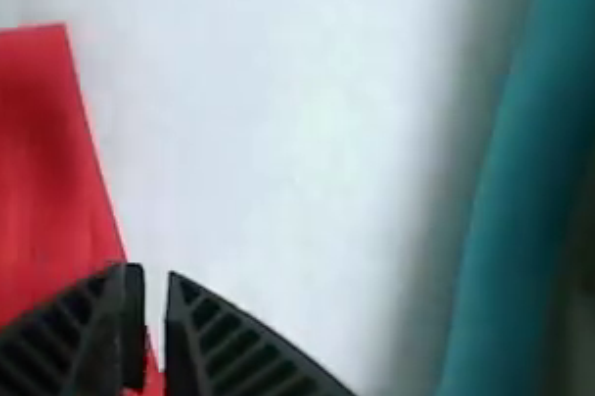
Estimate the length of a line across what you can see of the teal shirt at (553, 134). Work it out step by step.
Actual span ≈ 1.7 cm
Edges: (493, 120), (594, 144)
Span in pixels = √((594 − 493)² + (144 − 120)²) = 104 px
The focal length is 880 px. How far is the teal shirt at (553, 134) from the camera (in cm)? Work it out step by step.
Depth = focal length × actual span ÷ span in pixels = 880 × 1.7 ÷ 104 = 14.4 cm
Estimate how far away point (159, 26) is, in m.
0.150
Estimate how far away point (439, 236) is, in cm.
15.9
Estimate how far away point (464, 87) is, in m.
0.151
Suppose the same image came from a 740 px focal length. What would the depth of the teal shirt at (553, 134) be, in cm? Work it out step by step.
Depth = focal length × actual span ÷ span in pixels = 740 × 1.7 ÷ 104 = 12.1 cm
